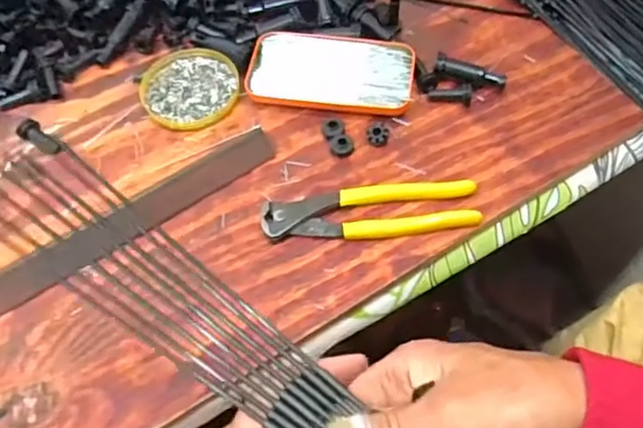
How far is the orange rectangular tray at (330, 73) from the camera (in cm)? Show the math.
Edges: (248, 64), (413, 81)
True size parallel to the image plane ~ 14.8 cm
Size in pixels = sqrt((413 - 248)**2 + (81 - 64)**2) = 166 px
Focal length ~ 600 px
Depth = focal length * true size / size in pixels = 600 * 14.8 / 166 = 53.5 cm
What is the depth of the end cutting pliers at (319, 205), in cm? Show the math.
Edges: (261, 211), (475, 192)
True size parallel to the image plane ~ 16.6 cm
Size in pixels = sqrt((475 - 261)**2 + (211 - 192)**2) = 215 px
Depth = focal length * true size / size in pixels = 600 * 16.6 / 215 = 46.3 cm
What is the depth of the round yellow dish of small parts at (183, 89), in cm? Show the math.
Edges: (139, 90), (241, 90)
True size parallel to the image plane ~ 9.1 cm
Size in pixels = 241 - 139 = 102 px
Depth = focal length * true size / size in pixels = 600 * 9.1 / 102 = 53.5 cm
